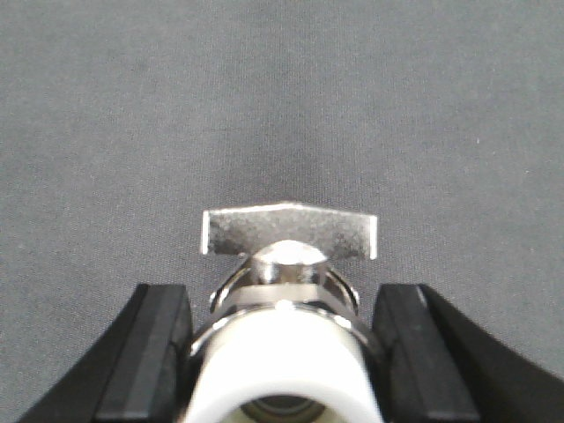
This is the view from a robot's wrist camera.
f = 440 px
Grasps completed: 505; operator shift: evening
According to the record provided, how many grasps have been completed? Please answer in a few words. 505 grasps
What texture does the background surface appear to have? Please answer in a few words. Fine-grained and lightly speckled
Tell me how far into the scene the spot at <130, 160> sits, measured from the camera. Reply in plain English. Roughly 15.2 inches.
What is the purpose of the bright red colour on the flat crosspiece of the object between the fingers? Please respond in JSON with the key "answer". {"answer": "The flat crosspiece is not bright red; it is a shiny silver colour, so no purpose can be given for a red colour."}
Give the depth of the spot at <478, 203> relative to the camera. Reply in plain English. It's 14.6 inches away.
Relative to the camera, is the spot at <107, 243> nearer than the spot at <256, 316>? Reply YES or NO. NO
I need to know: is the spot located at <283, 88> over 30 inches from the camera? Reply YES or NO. NO
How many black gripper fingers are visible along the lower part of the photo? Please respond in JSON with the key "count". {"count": 2}
